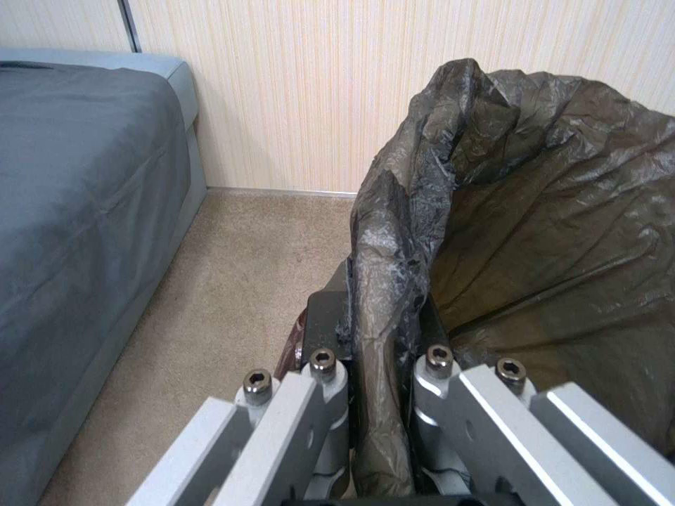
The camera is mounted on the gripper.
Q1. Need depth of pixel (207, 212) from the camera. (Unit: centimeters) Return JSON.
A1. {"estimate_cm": 93.3}

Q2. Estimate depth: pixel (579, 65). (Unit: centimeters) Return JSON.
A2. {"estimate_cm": 72.7}

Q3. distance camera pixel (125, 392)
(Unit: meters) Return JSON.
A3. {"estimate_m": 0.624}

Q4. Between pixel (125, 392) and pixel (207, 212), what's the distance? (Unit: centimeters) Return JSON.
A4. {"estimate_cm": 41.7}

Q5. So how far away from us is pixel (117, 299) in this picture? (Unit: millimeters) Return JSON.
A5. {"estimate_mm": 583}

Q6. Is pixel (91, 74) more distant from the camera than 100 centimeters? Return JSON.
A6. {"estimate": false}

